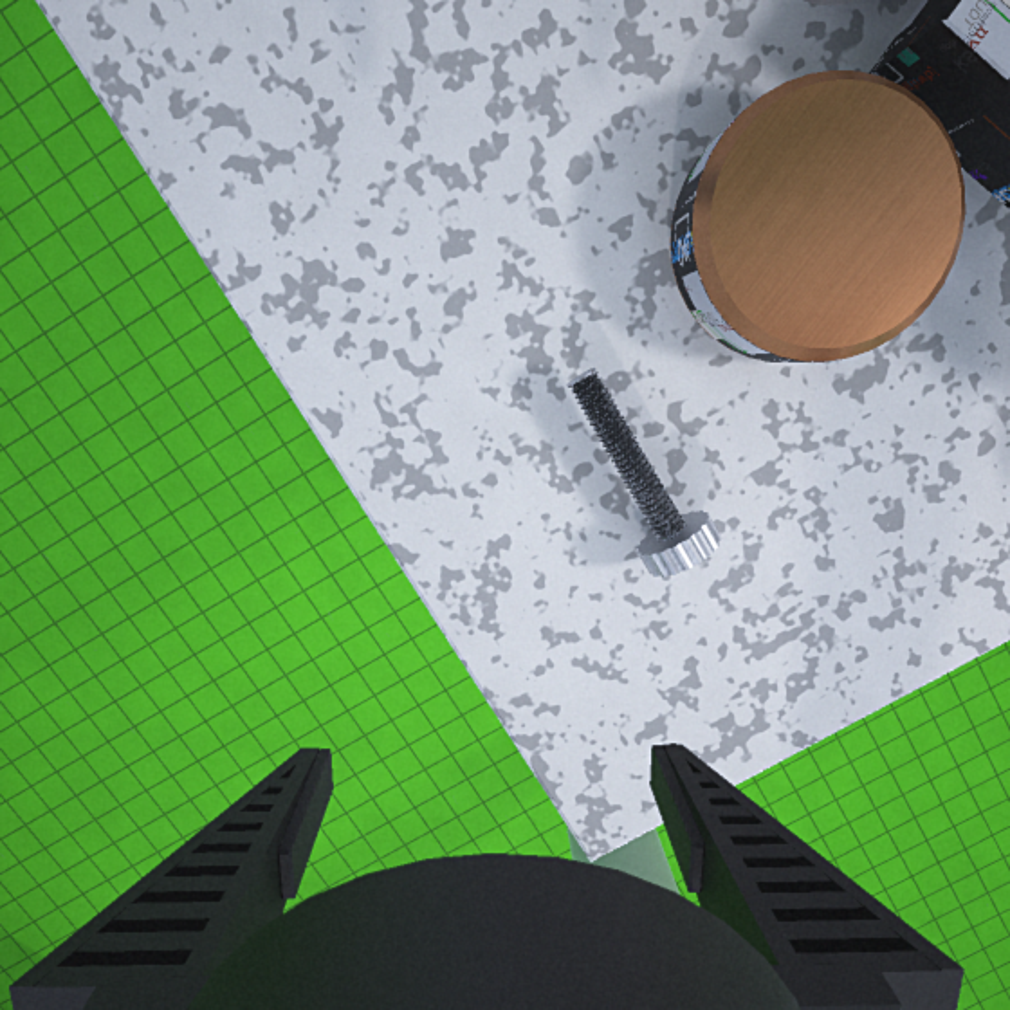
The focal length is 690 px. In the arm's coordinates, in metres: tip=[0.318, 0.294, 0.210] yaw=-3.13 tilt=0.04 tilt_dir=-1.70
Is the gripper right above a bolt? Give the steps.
Bolt: pixel (670, 531)
Spot straight below the gripper: (489, 570)
Error right in the image ≈ 0.064 m
Error up in the image ≈ 0.020 m
Image right, in the arm's axes = (cos(yaw), sin(yaw)) = (cos(-3.13), sin(-3.13)) = (-1.000, -0.012)
Image up, in the arm's axes = (-sin(yaw), cos(yaw)) = (0.012, -1.000)
Move = error right · image right + error up · image up = 0.064 · (-1.000, -0.012) + 0.020 · (0.012, -1.000) = (-0.064, -0.021) m
Goal = tip + move = (0.318, 0.294) + (-0.064, -0.021) = (0.254, 0.273) m
Distance to move = √((-0.064)² + (-0.021)²) = 0.067 m
Lined up (within 0.02 m)? 0.067 ≥ 0.02, so no
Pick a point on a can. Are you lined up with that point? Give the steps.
Can: pixel (819, 220)
Spot straight below the gripper: (489, 570)
Error right in the image ≈ 0.100 m
Error up in the image ≈ 0.120 m
Image right, in the arm's axes = (cos(yaw), sin(yaw)) = (cos(-3.13), sin(-3.13)) = (-1.000, -0.012)
Image up, in the arm's axes = (-sin(yaw), cos(yaw)) = (0.012, -1.000)
Move = error right · image right + error up · image up = 0.100 · (-1.000, -0.012) + 0.120 · (0.012, -1.000) = (-0.099, -0.121) m
Goal = tip + move = (0.318, 0.294) + (-0.099, -0.121) = (0.219, 0.173) m
Distance to move = √((-0.099)² + (-0.121)²) = 0.156 m
Lined up (within 0.02 m)? 0.156 ≥ 0.02, so no
